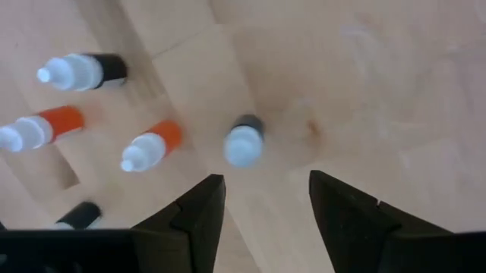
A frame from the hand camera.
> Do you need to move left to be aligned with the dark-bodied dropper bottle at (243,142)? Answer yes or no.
yes
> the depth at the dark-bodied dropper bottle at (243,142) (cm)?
11.1 cm
